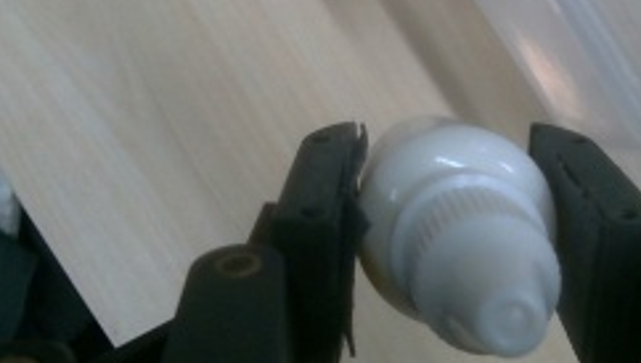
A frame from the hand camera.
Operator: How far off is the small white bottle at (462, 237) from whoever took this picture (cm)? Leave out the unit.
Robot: 7.1
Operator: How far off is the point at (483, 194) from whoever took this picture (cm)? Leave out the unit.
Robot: 7.6
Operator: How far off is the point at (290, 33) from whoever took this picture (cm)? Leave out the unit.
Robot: 25.3
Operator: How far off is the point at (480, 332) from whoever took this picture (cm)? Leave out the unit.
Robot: 6.7
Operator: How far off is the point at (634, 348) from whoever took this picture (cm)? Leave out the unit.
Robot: 7.5
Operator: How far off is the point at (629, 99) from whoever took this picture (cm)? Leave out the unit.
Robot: 24.4
